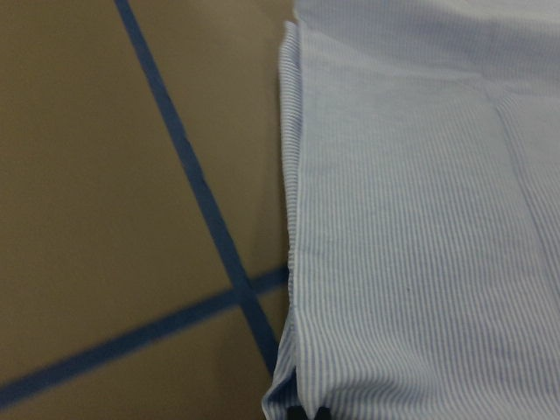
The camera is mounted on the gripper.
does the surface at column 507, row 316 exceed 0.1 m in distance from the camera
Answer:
Yes
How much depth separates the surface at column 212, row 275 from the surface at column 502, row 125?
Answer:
About 0.057 m
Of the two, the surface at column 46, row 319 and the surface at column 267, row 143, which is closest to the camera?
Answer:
The surface at column 46, row 319
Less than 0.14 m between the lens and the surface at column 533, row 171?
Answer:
No
